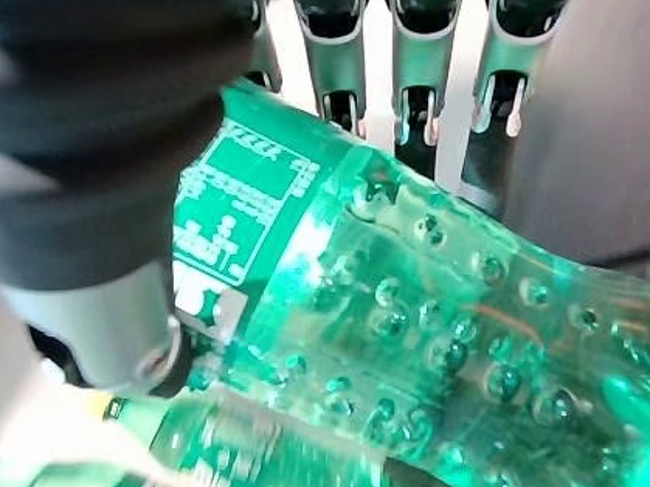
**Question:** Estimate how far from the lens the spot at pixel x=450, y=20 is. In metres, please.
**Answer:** The depth is 0.122 m.

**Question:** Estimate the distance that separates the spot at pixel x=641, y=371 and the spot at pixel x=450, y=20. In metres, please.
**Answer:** Roughly 0.092 m.

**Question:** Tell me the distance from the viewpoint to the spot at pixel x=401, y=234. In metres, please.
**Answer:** That's 0.105 m.

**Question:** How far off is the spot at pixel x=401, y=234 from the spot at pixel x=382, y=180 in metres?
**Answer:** I'd say 0.013 m.

